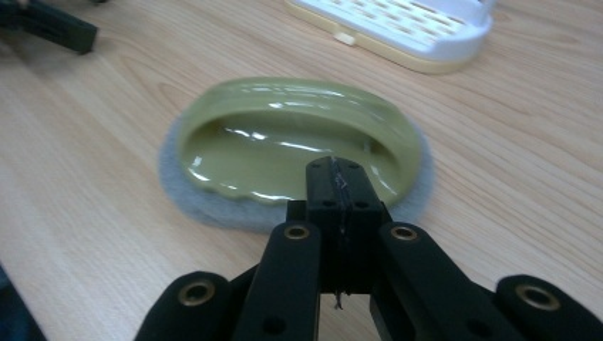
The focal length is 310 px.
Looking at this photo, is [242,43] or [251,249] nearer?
[251,249]

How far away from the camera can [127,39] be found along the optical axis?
0.247 metres

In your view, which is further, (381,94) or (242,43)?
(242,43)

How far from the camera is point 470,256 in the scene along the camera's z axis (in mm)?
146

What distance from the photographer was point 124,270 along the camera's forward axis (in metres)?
0.146

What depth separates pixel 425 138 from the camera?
0.184 metres

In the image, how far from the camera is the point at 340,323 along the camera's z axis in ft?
0.430

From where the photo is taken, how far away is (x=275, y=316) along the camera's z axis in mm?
50

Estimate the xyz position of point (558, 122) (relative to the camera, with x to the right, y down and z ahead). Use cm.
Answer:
(15.8, -2.9, 18.8)

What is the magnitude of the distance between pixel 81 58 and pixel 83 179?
0.116 m

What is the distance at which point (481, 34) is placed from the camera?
0.196 m

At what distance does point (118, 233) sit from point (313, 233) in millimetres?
129

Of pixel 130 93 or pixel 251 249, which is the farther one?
pixel 130 93

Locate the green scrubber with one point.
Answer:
(285, 134)

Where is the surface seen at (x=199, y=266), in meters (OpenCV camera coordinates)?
(-0.048, 0.046, 0.146)

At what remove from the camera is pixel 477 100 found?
0.657 ft

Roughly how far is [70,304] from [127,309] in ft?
0.088
